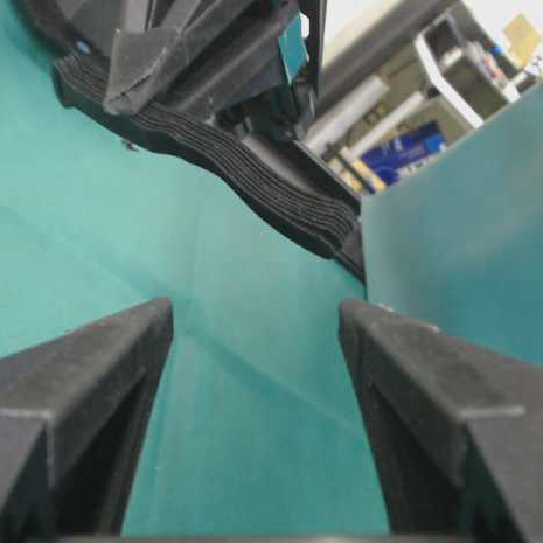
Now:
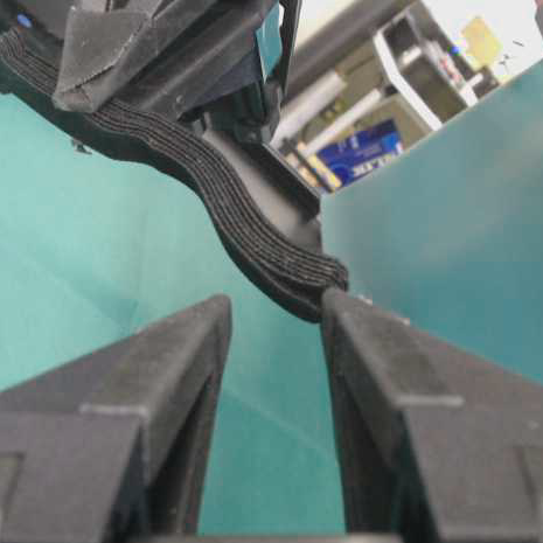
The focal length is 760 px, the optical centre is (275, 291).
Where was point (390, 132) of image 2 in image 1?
[434, 133]
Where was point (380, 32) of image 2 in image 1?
[421, 35]
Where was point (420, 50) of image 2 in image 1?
[462, 52]
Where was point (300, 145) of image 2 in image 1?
[344, 149]
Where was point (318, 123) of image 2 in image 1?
[361, 127]
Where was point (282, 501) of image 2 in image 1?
[327, 483]
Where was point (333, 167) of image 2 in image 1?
[377, 170]
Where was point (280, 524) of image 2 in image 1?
[326, 504]
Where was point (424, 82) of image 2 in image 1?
[466, 83]
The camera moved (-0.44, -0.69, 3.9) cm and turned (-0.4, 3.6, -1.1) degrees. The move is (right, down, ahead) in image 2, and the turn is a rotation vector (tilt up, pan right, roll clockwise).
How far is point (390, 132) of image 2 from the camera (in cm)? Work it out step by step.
Match in image 1: (434, 133)
Lens distortion: small
Without the rotation = (434, 133) rotated by (0.4, -3.6, 1.1) degrees = (388, 132)
Shift in x = 388 − 390 = -2 px, too small to triangulate
Depth ≈ 250.0 cm
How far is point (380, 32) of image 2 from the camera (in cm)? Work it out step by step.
Match in image 1: (421, 35)
Lens distortion: small
Without the rotation = (421, 35) rotated by (0.4, -3.6, 1.1) degrees = (377, 34)
Shift in x = 377 − 380 = -3 px, too small to triangulate
Depth ≈ 258.2 cm
